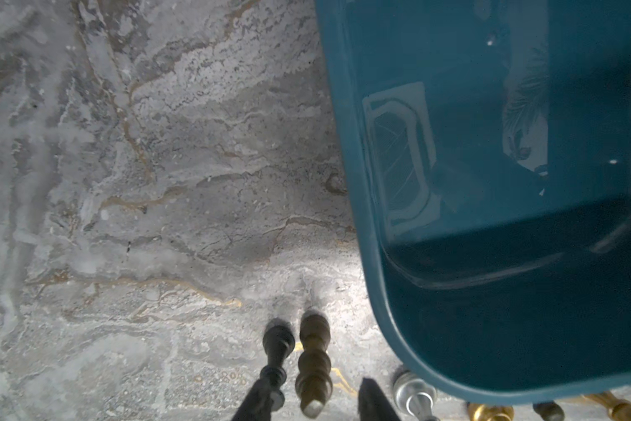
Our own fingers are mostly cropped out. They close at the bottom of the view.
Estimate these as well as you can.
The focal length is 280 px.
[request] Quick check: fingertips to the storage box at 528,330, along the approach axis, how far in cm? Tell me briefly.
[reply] 2.5 cm ahead.
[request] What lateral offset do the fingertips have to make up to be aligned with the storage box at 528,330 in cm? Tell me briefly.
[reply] It comes to 8.7 cm right.
